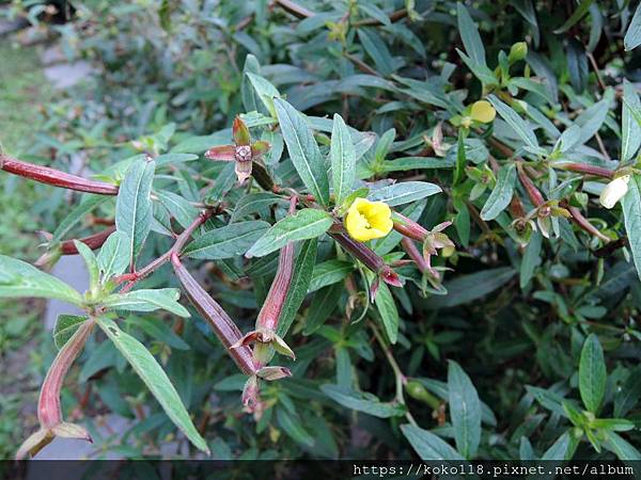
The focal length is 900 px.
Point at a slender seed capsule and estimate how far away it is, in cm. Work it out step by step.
Location: (215, 318)
Edge pixels: (171, 256), (254, 372)
Size in pixels = sqrt((254 - 171)**2 + (372 - 256)**2) = 143 px
Actual size ~ 4.1 cm
Depth = focal length * actual size / size in pixels = 900 * 4.1 / 143 = 25.8 cm
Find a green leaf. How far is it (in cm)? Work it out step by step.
Location: (154, 380)
Edge pixels: (103, 317), (208, 453)
Size in pixels = sqrt((208 - 103)**2 + (453 - 317)**2) = 172 px
Actual size ~ 4.4 cm
Depth = focal length * actual size / size in pixels = 900 * 4.4 / 172 = 23.0 cm
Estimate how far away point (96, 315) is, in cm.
24.3
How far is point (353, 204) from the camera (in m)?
0.249
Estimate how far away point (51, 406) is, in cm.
23.2
